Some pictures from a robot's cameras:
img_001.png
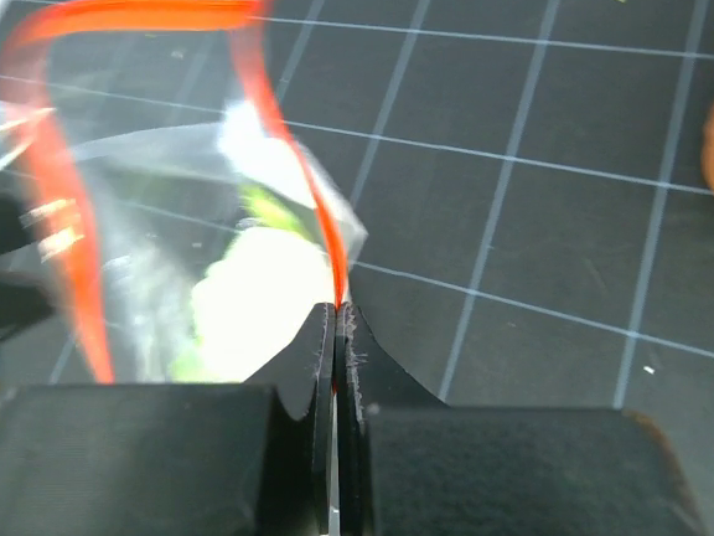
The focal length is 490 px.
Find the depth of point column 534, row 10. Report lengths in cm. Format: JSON {"result_cm": 39.8}
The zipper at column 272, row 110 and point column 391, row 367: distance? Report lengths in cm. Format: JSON {"result_cm": 38.7}
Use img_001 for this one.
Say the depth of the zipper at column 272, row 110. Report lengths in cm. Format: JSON {"result_cm": 43.6}
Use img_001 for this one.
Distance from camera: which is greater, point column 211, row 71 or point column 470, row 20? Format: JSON {"result": "point column 211, row 71"}
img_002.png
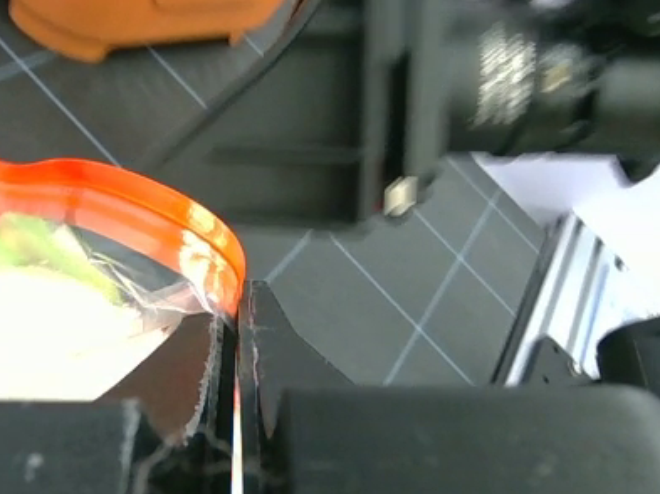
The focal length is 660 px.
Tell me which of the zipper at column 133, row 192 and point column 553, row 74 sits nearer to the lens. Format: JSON {"result": "zipper at column 133, row 192"}
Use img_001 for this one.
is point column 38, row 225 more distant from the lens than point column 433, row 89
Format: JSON {"result": false}
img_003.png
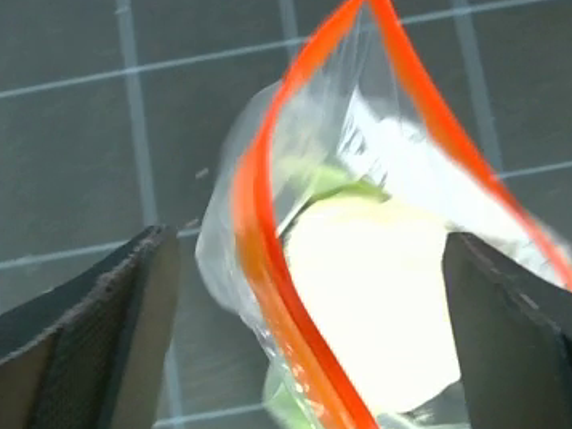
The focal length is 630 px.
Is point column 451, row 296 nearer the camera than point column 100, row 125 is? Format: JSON {"result": true}
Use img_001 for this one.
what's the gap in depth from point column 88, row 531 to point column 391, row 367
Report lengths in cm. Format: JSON {"result_cm": 6.8}
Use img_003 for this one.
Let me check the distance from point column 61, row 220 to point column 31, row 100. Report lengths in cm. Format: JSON {"result_cm": 8.0}
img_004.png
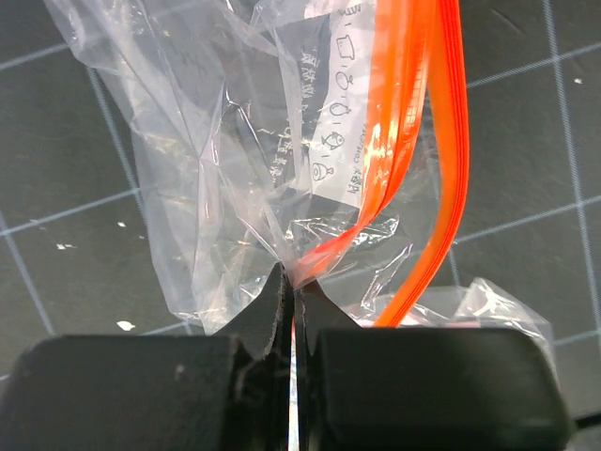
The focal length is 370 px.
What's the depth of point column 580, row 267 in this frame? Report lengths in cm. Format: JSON {"result_cm": 28.7}
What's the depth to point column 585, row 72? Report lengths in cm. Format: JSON {"result_cm": 26.0}
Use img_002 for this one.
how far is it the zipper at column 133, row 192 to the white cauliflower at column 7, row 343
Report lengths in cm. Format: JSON {"result_cm": 4.0}
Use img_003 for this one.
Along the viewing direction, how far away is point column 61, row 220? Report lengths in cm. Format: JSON {"result_cm": 39.6}
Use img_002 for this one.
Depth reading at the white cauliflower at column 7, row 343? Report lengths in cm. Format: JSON {"result_cm": 12.4}
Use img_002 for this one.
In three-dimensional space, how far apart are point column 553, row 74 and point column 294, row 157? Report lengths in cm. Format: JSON {"result_cm": 9.0}
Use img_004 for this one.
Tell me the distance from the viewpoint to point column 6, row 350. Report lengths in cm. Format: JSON {"result_cm": 28.9}
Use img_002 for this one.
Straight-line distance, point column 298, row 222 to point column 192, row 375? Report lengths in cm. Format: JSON {"result_cm": 12.3}
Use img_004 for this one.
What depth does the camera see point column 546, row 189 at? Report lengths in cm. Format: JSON {"result_cm": 27.5}
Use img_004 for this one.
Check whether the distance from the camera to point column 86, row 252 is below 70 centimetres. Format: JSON {"result": true}
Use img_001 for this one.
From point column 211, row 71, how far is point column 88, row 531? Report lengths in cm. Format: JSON {"result_cm": 51.7}
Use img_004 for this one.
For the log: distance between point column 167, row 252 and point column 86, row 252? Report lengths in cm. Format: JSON {"result_cm": 6.1}
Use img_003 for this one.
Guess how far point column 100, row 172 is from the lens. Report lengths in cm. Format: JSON {"result_cm": 39.6}
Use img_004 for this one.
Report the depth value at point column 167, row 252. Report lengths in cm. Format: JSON {"result_cm": 27.8}
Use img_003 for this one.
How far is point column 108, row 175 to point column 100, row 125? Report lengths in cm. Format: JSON {"result_cm": 3.2}
